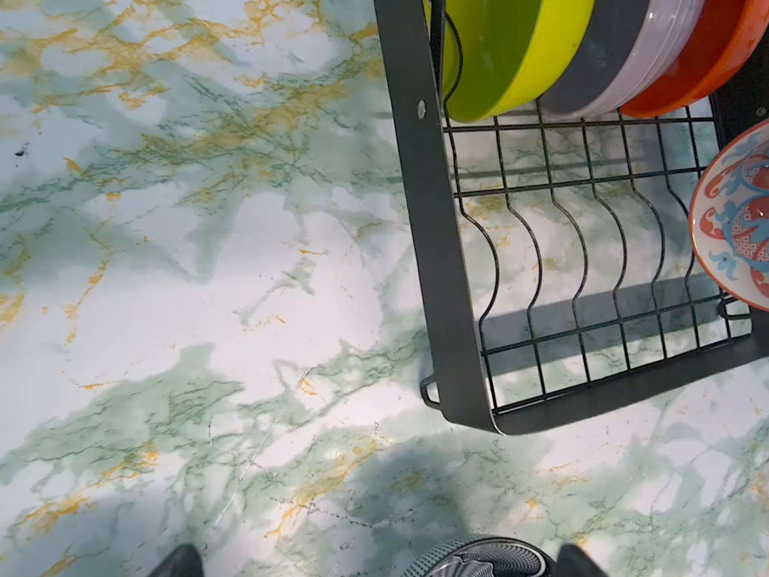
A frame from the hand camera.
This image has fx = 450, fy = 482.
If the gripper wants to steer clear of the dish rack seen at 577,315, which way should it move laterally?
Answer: left
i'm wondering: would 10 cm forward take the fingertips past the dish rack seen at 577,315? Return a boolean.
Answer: false
